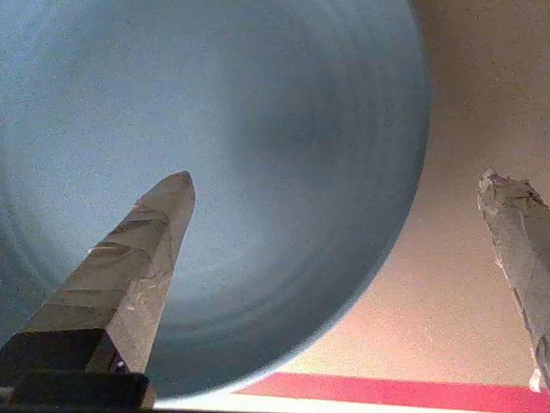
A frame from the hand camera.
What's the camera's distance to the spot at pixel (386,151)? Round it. 5 inches.
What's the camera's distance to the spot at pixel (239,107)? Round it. 6 inches.
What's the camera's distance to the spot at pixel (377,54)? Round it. 6 inches.
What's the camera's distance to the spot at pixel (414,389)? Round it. 5 inches.
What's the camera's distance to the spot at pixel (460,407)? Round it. 5 inches.
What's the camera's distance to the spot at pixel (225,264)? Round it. 6 inches.
